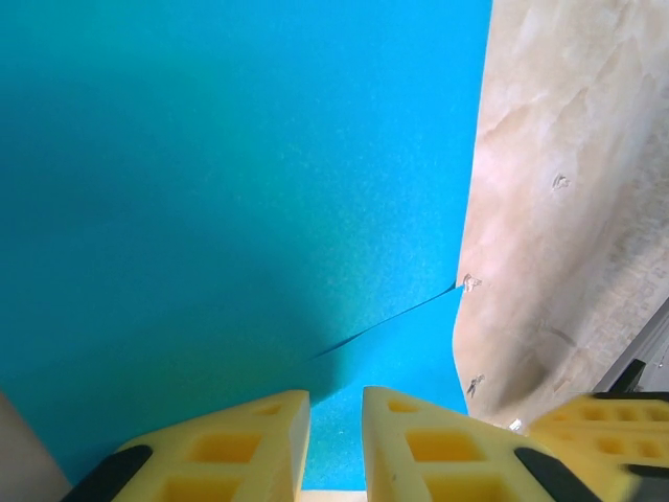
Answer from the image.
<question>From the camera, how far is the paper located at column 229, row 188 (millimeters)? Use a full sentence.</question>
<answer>The distance from the camera to the paper located at column 229, row 188 is 63 millimeters.</answer>
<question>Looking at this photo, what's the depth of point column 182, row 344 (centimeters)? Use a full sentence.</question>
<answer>From where the picture was taken, point column 182, row 344 is about 6.7 centimeters away.</answer>
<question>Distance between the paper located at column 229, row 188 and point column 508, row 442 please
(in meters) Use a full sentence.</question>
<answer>The real-world distance between the paper located at column 229, row 188 and point column 508, row 442 is approximately 0.059 meters.</answer>
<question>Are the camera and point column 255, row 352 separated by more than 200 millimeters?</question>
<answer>no</answer>
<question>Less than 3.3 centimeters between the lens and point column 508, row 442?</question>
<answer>no</answer>
